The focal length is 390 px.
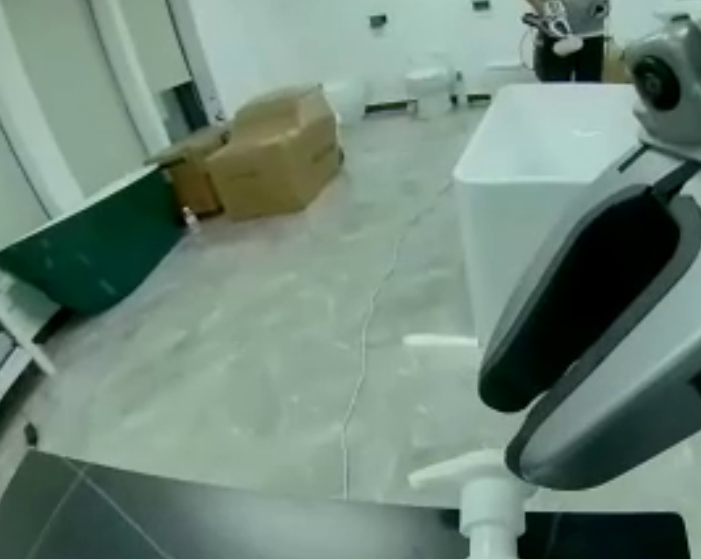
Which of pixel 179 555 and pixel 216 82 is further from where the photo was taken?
pixel 216 82

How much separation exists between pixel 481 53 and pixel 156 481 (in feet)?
17.083

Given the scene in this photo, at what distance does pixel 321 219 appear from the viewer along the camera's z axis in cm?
272.6

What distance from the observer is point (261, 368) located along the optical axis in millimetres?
1626

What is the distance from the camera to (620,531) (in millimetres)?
114

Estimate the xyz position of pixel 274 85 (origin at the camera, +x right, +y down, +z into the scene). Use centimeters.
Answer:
(-99.9, -232.4, 503.8)

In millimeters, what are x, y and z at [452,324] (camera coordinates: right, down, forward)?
(382, 164, 1496)

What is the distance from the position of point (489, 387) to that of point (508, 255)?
3.382 ft

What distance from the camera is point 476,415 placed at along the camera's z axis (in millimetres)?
1098

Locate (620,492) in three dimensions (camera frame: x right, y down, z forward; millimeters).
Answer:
(635, 513, 714)

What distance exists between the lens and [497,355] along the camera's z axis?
0.134 metres

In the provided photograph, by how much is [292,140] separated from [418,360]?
6.642 ft

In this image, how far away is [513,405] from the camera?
0.130m

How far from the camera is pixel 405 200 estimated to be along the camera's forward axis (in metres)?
2.625

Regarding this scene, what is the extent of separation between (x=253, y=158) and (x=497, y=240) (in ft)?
7.362

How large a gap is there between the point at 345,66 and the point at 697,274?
18.237 feet

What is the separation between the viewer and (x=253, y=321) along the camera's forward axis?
1.938 metres

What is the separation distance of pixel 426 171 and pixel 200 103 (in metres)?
2.619

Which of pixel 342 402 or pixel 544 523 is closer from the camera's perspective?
pixel 544 523

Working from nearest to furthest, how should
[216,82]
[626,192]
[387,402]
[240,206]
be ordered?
[626,192] → [387,402] → [240,206] → [216,82]

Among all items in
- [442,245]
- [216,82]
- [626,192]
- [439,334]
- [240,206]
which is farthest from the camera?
[216,82]

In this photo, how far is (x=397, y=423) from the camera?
1.176 m

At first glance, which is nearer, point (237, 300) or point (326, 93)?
point (237, 300)
